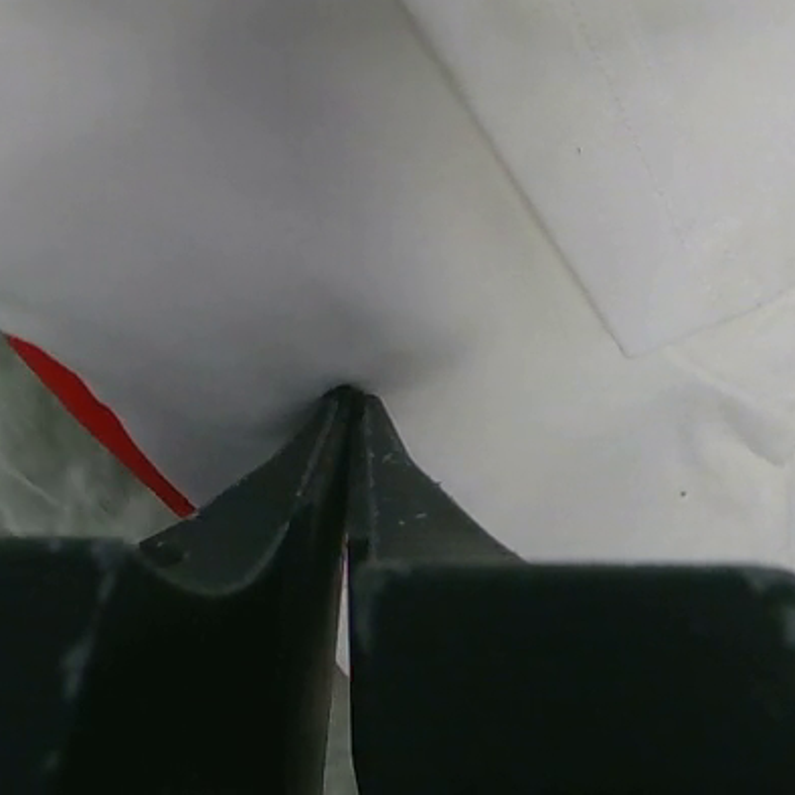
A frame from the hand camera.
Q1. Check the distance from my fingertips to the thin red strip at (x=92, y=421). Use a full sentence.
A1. The straight-line distance between the gripper tips and the thin red strip at (x=92, y=421) is 4.6cm.

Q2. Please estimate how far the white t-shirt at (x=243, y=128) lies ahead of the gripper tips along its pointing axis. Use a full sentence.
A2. Looking down the gripper's axis, the fingertips are behind the white t-shirt at (x=243, y=128) by 1.6cm.

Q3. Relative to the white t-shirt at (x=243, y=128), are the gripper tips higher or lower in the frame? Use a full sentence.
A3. In the frame, the gripper tips appear lower than the white t-shirt at (x=243, y=128).

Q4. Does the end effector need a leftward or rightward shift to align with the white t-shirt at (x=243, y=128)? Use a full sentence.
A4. From the hand's current position, the white t-shirt at (x=243, y=128) is to the left.

